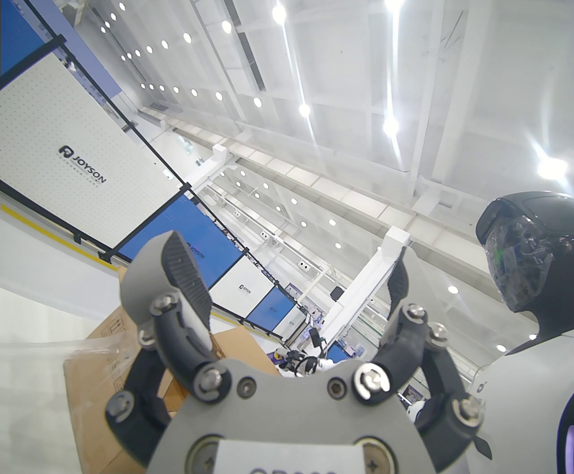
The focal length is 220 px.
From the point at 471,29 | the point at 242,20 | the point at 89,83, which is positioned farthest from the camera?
the point at 242,20

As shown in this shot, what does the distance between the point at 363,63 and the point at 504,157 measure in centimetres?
512.4

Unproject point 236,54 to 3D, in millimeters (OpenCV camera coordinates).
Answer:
(-2374, -7565, 8522)

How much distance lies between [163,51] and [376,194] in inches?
521.29

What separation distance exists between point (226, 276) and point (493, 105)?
25.154 feet

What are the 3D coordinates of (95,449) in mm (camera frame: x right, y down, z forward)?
(-302, 323, 283)

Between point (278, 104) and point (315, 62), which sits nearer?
point (315, 62)

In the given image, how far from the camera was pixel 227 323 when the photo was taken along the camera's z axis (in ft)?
12.694

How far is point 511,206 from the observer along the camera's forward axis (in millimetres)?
377

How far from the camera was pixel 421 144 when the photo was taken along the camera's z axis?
7.186m

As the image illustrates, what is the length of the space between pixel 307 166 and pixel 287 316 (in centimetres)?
789.6

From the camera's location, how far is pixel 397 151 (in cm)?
797.3

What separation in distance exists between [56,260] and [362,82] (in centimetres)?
868.6

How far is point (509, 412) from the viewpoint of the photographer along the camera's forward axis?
0.227m

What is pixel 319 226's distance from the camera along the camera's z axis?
12.219m

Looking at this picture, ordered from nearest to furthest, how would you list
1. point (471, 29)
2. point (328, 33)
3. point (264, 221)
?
point (471, 29)
point (328, 33)
point (264, 221)

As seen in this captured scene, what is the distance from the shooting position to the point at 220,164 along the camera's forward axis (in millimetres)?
11898

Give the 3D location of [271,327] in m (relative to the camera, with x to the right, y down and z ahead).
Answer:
(-0.572, 2.507, 5.877)

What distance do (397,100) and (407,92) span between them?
1.371 feet

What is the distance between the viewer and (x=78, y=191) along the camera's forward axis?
1.821 meters

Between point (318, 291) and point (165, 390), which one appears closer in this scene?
point (165, 390)

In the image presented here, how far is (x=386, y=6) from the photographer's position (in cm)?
502.6

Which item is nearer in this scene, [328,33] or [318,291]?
[328,33]
